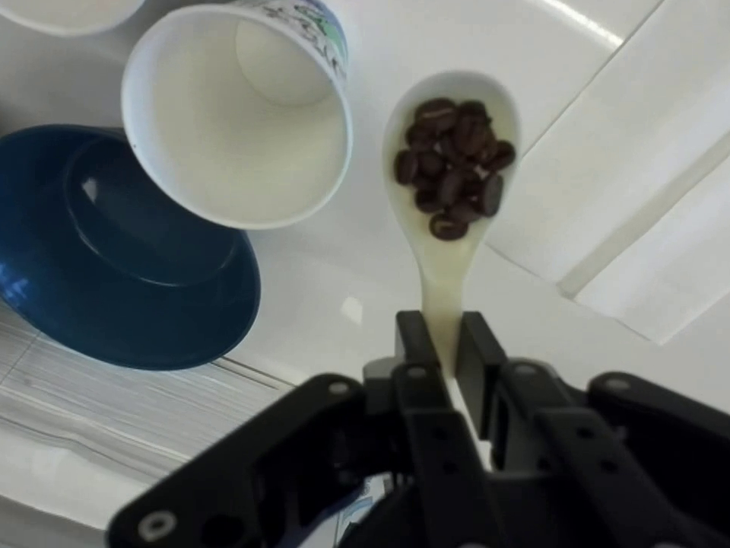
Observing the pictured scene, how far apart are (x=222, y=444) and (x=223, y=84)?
0.207 metres

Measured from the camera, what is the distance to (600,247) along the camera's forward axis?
14.27 inches

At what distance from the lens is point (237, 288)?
35.9cm

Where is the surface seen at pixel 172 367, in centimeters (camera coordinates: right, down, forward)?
(-12.7, 6.2, 36.2)

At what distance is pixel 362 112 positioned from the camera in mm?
322

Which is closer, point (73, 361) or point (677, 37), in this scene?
point (677, 37)

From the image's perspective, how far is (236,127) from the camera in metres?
0.256

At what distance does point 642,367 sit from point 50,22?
0.422 metres

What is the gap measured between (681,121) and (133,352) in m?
0.358

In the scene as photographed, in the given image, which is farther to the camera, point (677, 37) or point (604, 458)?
point (677, 37)

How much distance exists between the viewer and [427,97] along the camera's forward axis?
0.164 m

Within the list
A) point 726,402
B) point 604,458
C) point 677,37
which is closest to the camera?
point 604,458

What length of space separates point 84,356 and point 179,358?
0.268ft

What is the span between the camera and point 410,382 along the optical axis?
12.4 cm

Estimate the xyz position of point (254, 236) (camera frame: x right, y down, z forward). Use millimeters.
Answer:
(-76, -26, 379)

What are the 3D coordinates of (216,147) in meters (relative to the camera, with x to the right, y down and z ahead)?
(-0.066, -0.056, 0.245)

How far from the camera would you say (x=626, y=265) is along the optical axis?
36.9 cm

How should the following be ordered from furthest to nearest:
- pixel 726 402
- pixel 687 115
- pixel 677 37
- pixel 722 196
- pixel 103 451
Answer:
pixel 726 402, pixel 103 451, pixel 722 196, pixel 687 115, pixel 677 37

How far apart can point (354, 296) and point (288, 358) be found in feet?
0.286

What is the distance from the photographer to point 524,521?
0.086 metres

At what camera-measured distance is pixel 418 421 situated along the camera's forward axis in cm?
10.1

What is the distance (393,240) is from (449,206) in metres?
0.210

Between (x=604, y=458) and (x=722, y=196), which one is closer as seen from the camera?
(x=604, y=458)
